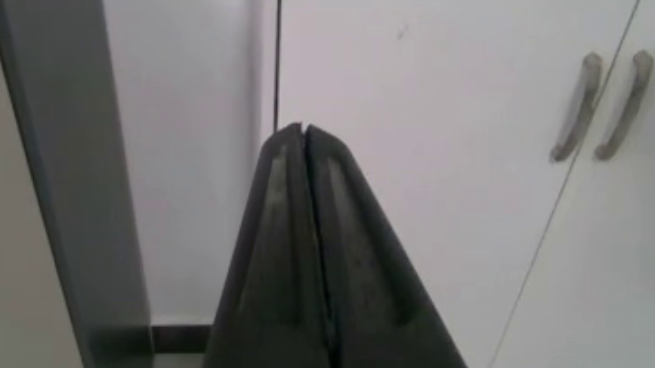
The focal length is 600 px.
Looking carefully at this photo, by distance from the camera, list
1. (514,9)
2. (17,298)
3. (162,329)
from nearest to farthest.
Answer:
(514,9) → (17,298) → (162,329)

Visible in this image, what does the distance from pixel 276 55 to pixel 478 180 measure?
0.200 m

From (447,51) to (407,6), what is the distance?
0.046 meters

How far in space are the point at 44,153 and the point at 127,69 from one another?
0.249m

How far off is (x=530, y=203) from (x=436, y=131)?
4.71 inches

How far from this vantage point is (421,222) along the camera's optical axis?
523mm

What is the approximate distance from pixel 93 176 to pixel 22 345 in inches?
7.24

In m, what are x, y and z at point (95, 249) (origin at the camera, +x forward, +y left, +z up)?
(0.614, 0.250, -0.071)

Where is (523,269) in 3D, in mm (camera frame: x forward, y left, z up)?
(578, -180, -79)

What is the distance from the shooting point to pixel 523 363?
67.6cm

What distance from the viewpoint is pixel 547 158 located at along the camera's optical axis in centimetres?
50.0

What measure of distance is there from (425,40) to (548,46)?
0.088 m

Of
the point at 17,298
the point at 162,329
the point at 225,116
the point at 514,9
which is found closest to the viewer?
the point at 514,9

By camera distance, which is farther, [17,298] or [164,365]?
[164,365]

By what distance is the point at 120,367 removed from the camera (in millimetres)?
728

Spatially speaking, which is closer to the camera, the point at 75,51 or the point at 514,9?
the point at 514,9

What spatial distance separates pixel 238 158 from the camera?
0.773 metres

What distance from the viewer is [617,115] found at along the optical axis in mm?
478

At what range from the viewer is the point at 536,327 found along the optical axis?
63.6 centimetres

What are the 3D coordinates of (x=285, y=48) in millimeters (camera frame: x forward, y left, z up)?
(417, 31, 96)

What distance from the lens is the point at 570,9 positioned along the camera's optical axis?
422mm

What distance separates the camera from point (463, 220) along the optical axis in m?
0.529
